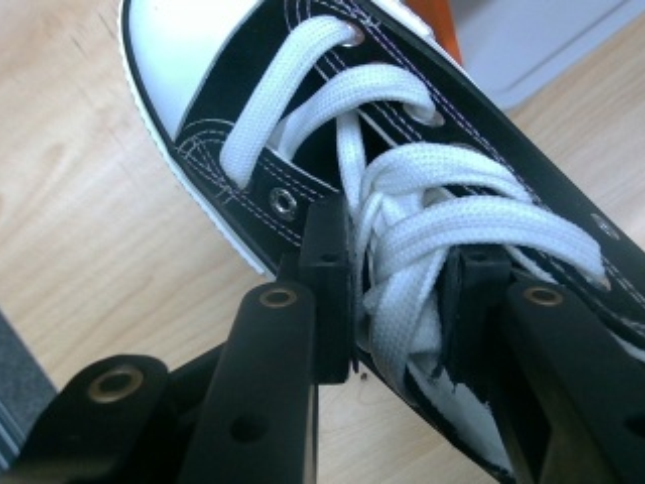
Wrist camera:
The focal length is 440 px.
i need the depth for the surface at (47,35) About 26.8 cm
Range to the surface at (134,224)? About 26.6 cm
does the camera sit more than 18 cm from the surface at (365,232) Nope
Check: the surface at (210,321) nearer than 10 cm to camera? Nope
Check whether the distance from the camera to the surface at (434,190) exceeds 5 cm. Yep
